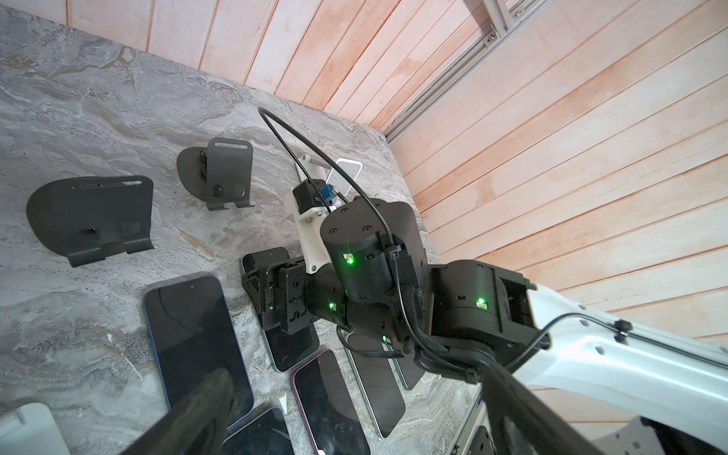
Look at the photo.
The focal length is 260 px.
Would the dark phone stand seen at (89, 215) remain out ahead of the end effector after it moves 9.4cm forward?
yes
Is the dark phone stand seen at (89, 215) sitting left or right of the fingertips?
left
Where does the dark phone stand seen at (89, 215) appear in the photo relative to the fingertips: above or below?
above
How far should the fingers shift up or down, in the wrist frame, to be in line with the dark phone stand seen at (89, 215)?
up 1.3cm
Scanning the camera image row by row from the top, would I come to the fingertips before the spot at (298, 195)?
no
